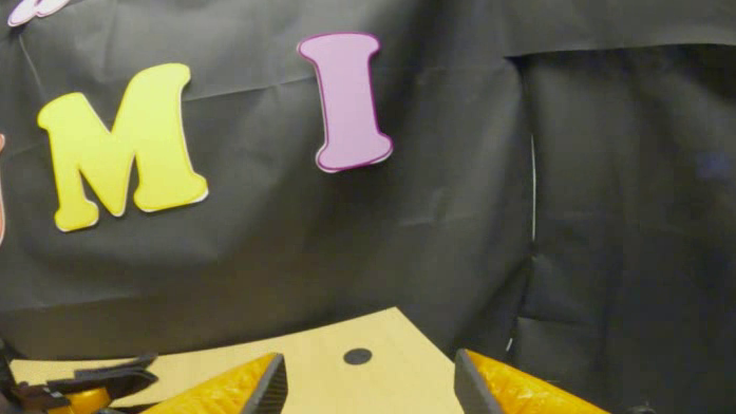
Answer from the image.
Operator: Compared with pixel (453,31), is pixel (657,155) closer to the camera?
Robot: Yes.
Operator: Estimate how far from the lens pixel (652,240) is. In inches, please.
Robot: 23.1 inches.
Operator: Which is the more faraway one, pixel (512,386) or pixel (278,336)?
Robot: Pixel (278,336).
Operator: Which is the more distant of pixel (449,185) and pixel (351,89)?
Robot: Pixel (449,185).
Operator: Is the booth wall at (285,253) less than 40 inches out from the lens?
Robot: Yes.
